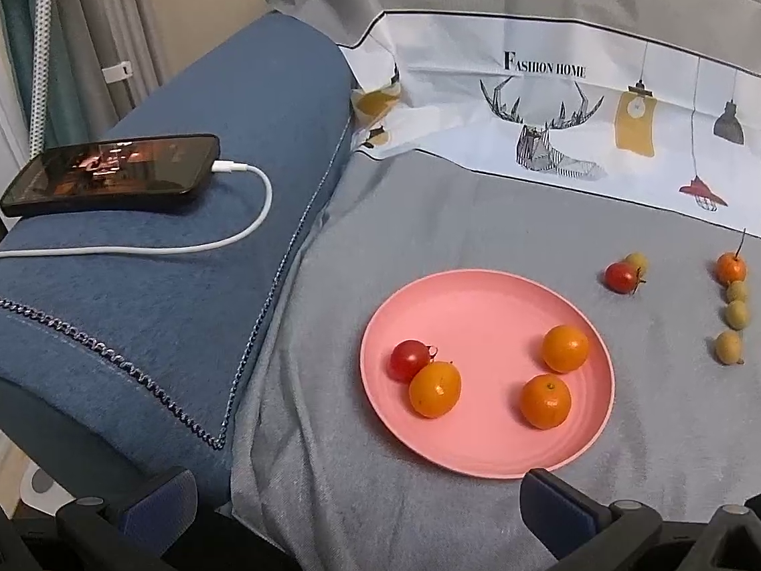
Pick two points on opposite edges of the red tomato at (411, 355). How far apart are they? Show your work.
Actual size ≈ 3.5 cm
Edge pixels: (390, 376), (424, 343)
Size in the image = sqrt((424 - 390)^2 + (376 - 343)^2) = 47 px
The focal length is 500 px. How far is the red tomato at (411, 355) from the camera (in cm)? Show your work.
Distance from the camera = focal length * actual size / size in the image = 500 * 3.5 / 47 = 37.2 cm
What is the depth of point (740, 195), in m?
0.537
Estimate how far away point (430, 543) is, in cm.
30.5
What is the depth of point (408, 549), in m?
0.302
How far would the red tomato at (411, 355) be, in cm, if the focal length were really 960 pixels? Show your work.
Distance from the camera = focal length * actual size / size in the image = 960 * 3.5 / 47 = 71.5 cm
